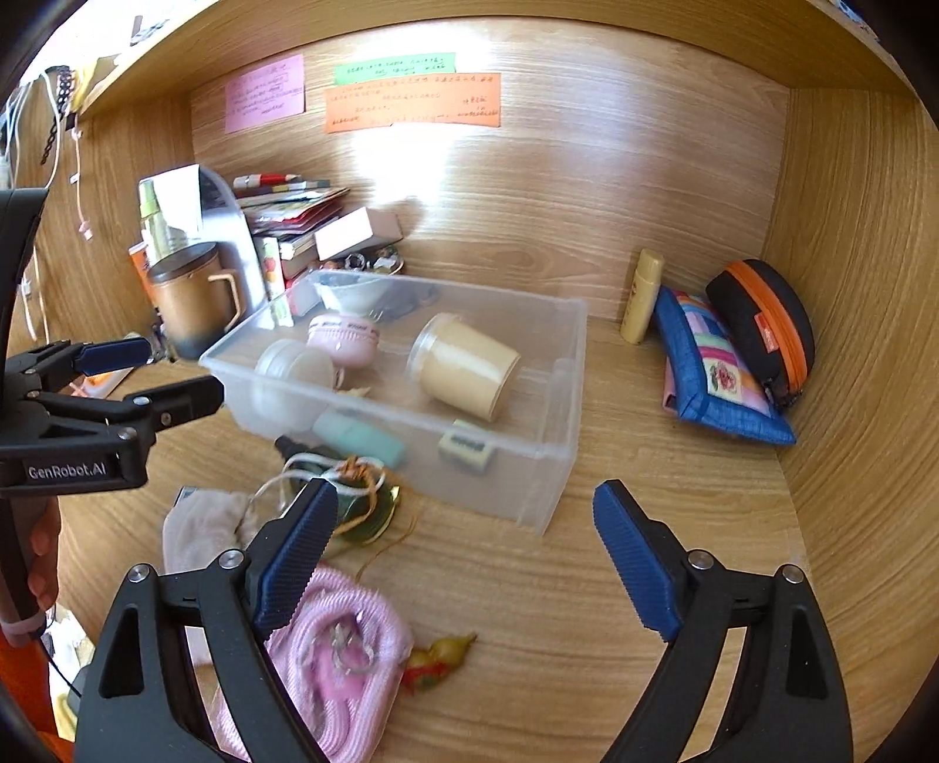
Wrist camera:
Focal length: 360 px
Prompt: Poking the yellow tube at pixel (x=642, y=293) so it drifts away from the mint tube at pixel (x=358, y=438): left or right side, as the camera sees it?
Response: Left.

Prompt: To crop this photo so the blue patchwork pouch at pixel (x=715, y=376) is cut out but the white cloth pouch at pixel (x=199, y=523) stays in, which side should be trimmed: right or left?
Response: Right.

Prompt: A box must be placed so both the brown mug at pixel (x=195, y=310) and the beige cup at pixel (x=469, y=369) are to its left in the image. Which one should it sit just beside, the beige cup at pixel (x=469, y=369) or the brown mug at pixel (x=195, y=310)?
Response: The beige cup.

Prompt: To push the pink knitted pouch at pixel (x=351, y=650) away from the yellow tube at pixel (x=642, y=293), which side of the pink knitted pouch at pixel (x=351, y=650) does my hand go on, right or left, from the camera's view?
Response: Right.

Prompt: Suppose someone stood far beyond both objects, looking straight back toward the camera. Which would be nearer to them, the pink knitted pouch at pixel (x=351, y=650) or the mint tube at pixel (x=358, y=438)?
Response: The mint tube.

Prompt: After swapping the beige cup at pixel (x=469, y=369) with the brown mug at pixel (x=195, y=310), is the beige cup at pixel (x=469, y=369) on the left or right side of the brown mug at pixel (x=195, y=310), as seen by the camera?
Response: Left.

